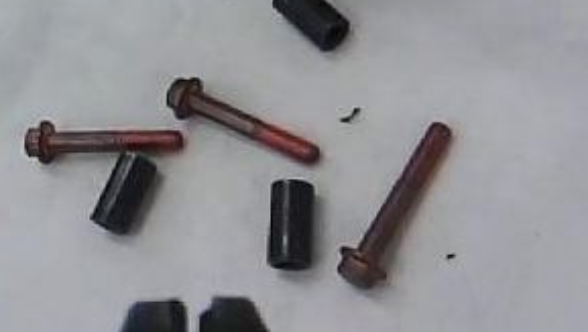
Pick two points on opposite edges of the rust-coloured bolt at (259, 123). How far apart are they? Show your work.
Real span ≈ 6.7 cm
Edge pixels: (170, 91), (311, 143)
Span in pixels = sqrt((311 - 170)^2 + (143 - 91)^2) = 150 px
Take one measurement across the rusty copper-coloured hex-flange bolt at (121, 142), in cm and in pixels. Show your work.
Real span ≈ 7.4 cm
Edge pixels: (25, 142), (182, 142)
Span in pixels = 182 - 25 = 157 px
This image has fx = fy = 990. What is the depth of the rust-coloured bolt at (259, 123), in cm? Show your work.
Distance = focal length * real span / span in pixels = 990 * 6.7 / 150 = 44.2 cm
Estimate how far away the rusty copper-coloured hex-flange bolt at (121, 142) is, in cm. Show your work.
Distance = focal length * real span / span in pixels = 990 * 7.4 / 157 = 46.7 cm
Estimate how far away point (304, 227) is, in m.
0.399
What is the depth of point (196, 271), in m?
0.419
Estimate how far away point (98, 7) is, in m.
0.497
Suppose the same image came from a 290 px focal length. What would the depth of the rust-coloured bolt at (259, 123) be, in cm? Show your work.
Distance = focal length * real span / span in pixels = 290 * 6.7 / 150 = 13.0 cm
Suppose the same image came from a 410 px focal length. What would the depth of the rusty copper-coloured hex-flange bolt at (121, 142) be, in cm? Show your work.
Distance = focal length * real span / span in pixels = 410 * 7.4 / 157 = 19.3 cm
